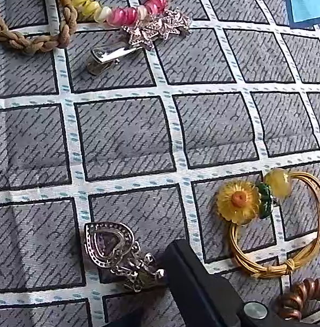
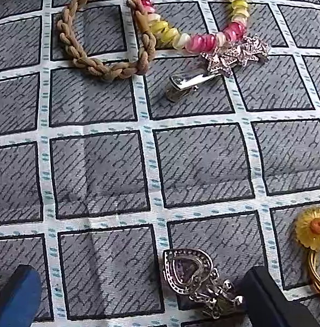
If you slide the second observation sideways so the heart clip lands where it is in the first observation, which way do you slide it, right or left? left
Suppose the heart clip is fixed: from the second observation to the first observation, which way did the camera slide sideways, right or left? right
